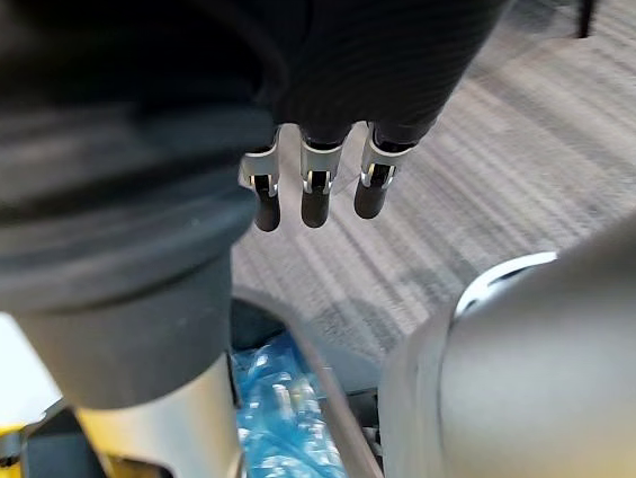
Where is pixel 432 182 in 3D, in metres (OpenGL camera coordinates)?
(0.208, 0.104, -0.631)

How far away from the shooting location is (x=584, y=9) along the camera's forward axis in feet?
1.878

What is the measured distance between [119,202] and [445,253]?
593mm

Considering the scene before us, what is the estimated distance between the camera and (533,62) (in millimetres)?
622

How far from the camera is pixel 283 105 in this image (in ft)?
0.223

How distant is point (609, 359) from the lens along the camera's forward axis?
8.6 centimetres

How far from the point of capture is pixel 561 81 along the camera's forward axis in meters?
0.593

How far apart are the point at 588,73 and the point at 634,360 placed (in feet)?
2.260

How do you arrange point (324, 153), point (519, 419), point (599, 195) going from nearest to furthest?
point (519, 419), point (324, 153), point (599, 195)

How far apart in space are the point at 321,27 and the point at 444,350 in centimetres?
11.1

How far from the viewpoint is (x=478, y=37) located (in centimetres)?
6.3

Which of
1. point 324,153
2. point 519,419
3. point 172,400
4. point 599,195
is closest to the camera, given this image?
point 172,400

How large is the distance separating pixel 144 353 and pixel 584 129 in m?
0.702

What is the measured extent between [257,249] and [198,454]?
2.265 feet

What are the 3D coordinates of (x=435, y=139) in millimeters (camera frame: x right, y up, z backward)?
(220, 188, -654)

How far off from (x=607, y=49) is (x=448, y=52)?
742 mm

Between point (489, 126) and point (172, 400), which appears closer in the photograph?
point (172, 400)

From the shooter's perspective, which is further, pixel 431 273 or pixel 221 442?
pixel 431 273

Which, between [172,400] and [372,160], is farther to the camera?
[372,160]

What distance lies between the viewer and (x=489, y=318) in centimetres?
11.4

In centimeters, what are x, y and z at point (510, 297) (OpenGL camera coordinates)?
(6.2, -1.9, -11.3)

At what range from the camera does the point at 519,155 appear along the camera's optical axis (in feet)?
1.923

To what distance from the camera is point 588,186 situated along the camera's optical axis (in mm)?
533
